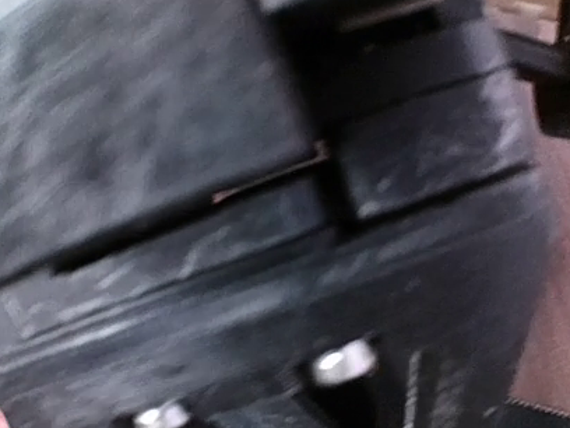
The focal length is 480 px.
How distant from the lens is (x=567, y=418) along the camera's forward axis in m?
0.101

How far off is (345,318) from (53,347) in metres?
0.030

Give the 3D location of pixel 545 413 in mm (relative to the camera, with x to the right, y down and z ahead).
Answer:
(67, 52, 103)

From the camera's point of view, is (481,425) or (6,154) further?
(481,425)

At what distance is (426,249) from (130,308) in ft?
0.092

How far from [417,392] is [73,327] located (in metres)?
0.038

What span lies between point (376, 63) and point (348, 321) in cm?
2.3

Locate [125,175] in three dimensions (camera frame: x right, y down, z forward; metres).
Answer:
(-0.010, -0.003, 0.029)

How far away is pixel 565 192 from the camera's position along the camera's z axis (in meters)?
0.126

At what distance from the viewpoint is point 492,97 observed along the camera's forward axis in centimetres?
3.9

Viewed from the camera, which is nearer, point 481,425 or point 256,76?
point 256,76

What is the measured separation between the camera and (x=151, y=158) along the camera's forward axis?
0.029 meters

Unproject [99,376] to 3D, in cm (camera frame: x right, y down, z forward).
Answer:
(-1.9, 1.6, 4.4)

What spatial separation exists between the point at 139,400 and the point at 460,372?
3.4 centimetres

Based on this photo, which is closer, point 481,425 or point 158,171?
point 158,171

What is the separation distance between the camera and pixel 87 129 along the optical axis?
2.8 centimetres

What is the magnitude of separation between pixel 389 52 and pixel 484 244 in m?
0.019

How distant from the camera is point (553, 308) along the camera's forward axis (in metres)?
0.115

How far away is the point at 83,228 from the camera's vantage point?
0.032 metres

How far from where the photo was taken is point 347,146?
0.133ft

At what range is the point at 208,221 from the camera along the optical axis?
0.042 metres
